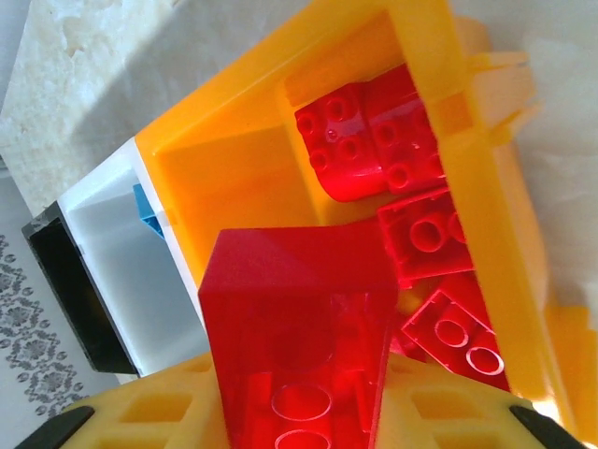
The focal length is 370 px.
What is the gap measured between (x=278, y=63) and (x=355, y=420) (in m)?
0.086

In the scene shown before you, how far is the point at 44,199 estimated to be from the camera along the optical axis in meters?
0.498

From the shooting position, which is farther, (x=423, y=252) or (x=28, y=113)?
(x=28, y=113)

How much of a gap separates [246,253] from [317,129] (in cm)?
10.1

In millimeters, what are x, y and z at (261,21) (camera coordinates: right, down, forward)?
(-19, -103, 183)

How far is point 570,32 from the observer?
114 millimetres

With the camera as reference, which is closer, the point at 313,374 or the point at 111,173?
the point at 313,374

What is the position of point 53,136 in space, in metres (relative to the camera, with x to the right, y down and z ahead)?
(-0.268, -0.101, 0.397)

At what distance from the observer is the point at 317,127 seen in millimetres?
155

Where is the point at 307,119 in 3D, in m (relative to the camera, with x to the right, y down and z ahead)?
(0.004, -0.046, 0.156)

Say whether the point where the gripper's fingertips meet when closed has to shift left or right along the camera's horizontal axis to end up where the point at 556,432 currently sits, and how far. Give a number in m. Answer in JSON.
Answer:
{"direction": "right", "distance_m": 0.039}

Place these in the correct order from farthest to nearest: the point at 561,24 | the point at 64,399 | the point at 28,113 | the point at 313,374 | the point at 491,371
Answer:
the point at 64,399 → the point at 28,113 → the point at 491,371 → the point at 561,24 → the point at 313,374

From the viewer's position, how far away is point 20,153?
19.29 inches

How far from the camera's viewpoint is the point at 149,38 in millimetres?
241

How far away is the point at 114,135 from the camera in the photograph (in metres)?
0.315

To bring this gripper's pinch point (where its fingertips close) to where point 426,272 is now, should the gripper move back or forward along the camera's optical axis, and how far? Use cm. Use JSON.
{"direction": "forward", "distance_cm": 5.3}

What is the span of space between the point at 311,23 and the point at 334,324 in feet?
0.224

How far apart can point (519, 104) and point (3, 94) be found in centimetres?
55.2

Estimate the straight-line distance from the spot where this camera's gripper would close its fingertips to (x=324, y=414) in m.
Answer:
0.021

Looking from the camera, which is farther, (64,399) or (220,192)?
(64,399)

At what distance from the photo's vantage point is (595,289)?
13.5cm

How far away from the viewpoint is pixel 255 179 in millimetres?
170

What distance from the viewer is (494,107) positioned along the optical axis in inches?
3.12

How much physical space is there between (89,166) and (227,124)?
0.295m

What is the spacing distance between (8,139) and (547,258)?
62.2cm

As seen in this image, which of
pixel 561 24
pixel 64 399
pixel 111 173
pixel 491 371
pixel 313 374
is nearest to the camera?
pixel 313 374

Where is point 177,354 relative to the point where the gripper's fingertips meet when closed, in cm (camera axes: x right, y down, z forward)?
(-8.7, 5.4, 16.4)
